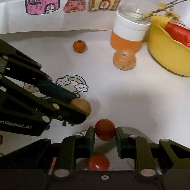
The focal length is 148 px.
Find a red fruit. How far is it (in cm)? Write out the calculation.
Pixel: (104, 129)
Endpoints: (105, 118), (105, 141)
Size in the image = 141 - 118 = 23 px
Actual size: about 2.3 cm
Depth = focal length * actual size / size in the image = 148 * 2.3 / 23 = 14.8 cm
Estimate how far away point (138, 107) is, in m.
0.253
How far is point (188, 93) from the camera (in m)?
0.315
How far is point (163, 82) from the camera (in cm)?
31.6
